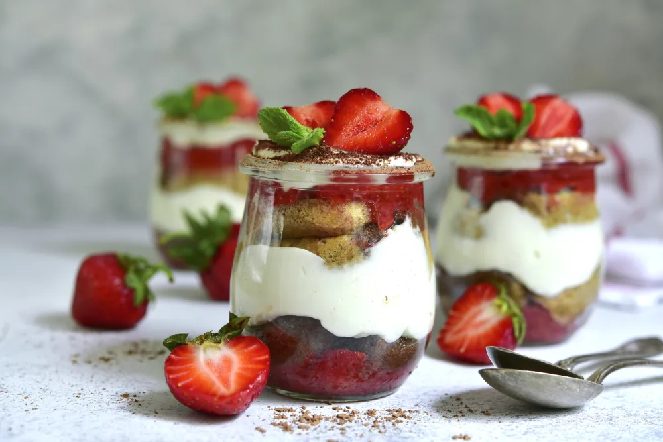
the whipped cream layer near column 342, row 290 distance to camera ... 41.2 cm
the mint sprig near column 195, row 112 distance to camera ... 65.0 cm
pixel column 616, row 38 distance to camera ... 78.8 cm
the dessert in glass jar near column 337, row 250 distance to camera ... 41.1 cm
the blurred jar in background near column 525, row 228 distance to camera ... 49.3 cm
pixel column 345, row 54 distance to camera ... 81.8 cm
